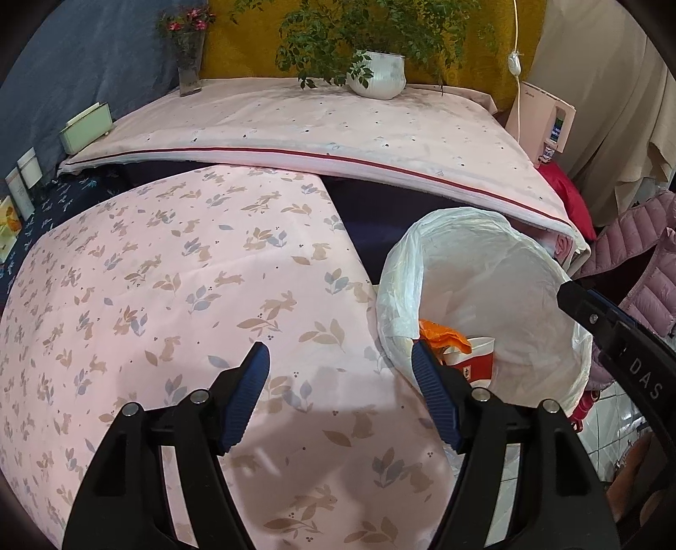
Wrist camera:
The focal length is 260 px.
Measure the straight-line distance from the point at x=482, y=329 to the rabbit-print cloth at x=190, y=296. Measure in mm. No need to be exact. About 407 millimetres.
Measure the straight-line distance from the point at x=384, y=194 to the point at x=175, y=349. Measure in mm. No need to be exact. About 373 millimetres.
Measure the straight-line distance from the point at x=545, y=391 to the point at x=275, y=204. Measure in mm. No need to be exact. About 388 millimetres.
Measure the straight-line distance from the point at x=123, y=299 to the point at x=154, y=202. Measure in mm. No need to be exact. About 173 millimetres.
Quick one: depth of the rabbit-print cloth at x=190, y=296? Measure in mm. No need to be exact. About 211 millimetres.
